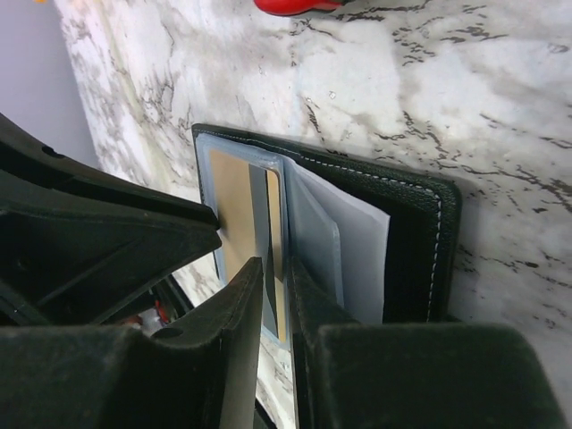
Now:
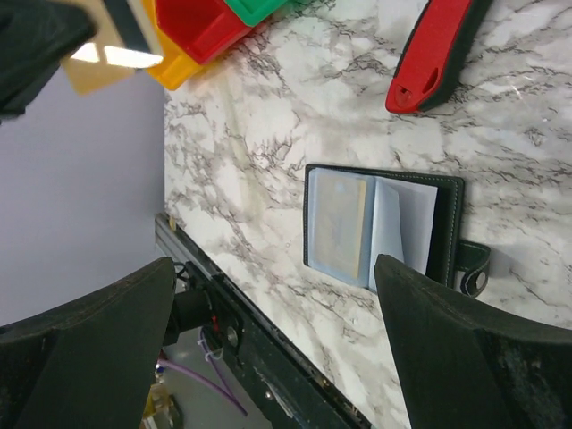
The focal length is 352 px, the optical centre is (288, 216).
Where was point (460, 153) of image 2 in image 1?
[442, 118]
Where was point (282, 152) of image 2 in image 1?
[167, 98]
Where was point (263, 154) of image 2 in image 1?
[150, 100]
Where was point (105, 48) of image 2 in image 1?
out of view
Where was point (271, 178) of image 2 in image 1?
[165, 138]
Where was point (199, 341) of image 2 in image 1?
[156, 318]
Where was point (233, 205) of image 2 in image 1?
[144, 170]
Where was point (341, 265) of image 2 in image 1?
hidden
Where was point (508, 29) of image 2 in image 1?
out of view
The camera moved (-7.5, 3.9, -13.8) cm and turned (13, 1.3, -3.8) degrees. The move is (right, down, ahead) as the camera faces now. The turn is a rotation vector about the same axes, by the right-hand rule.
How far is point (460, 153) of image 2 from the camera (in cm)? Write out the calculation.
In image 1: (442, 118)
Lens distortion: small
Without the rotation = (442, 118) rotated by (-13, -1.3, 3.8) degrees = (431, 210)
Shift in y = 210 - 153 = 57 px
Pixels from centre = 210 - 216 = -6 px
Depth = (focal length * move down - pixels from centre * move ahead) / shift = (352 * 3.9 - (-6) * (-13.8)) / 57 = (1372.8 - 82.8) / 57 = 1290 / 57 = 22.6 cm
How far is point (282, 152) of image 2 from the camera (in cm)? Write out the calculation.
In image 1: (167, 98)
Lens distortion: small
Without the rotation = (167, 98) rotated by (-13, -1.3, 3.8) degrees = (169, 174)
Shift in x = 169 - 282 = -113 px
Pixels from centre = 169 - 288 = -119 px
Depth = (focal length * move right - pixels from centre * move ahead) / shift = (352 * (-7.5) - (-119) * (-13.8)) / (-113) = (-2640 - 1642.2) / (-113) = -4282.2 / (-113) = 37.9 cm
